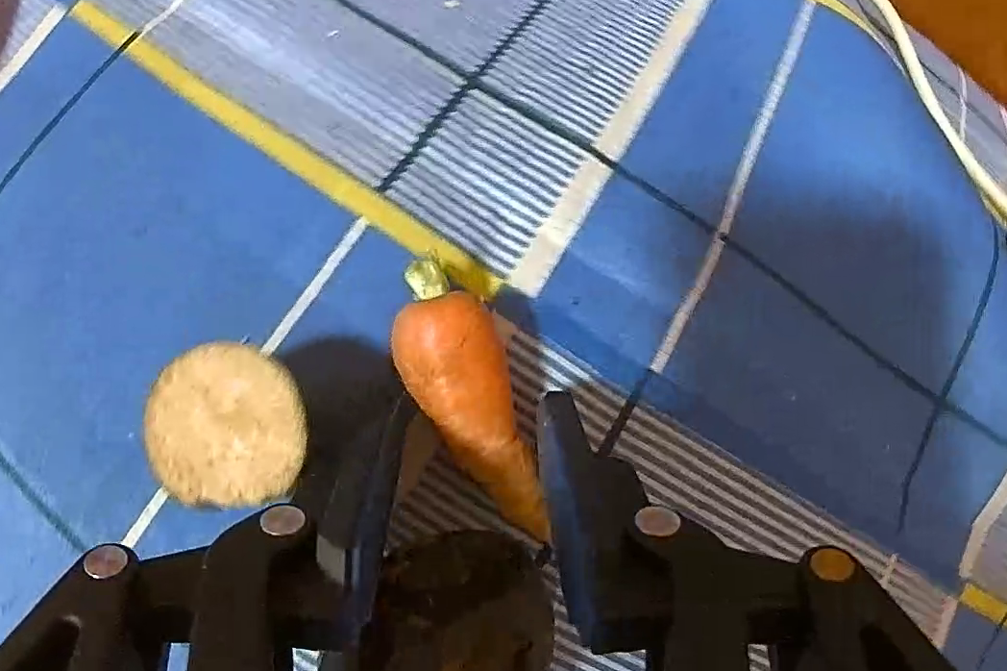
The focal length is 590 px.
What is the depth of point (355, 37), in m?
0.16
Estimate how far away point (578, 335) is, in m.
0.13
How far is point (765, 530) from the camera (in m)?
0.12
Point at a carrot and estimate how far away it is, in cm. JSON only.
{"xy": [445, 345], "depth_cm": 11.7}
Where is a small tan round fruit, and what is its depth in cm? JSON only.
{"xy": [227, 432], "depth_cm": 9.5}
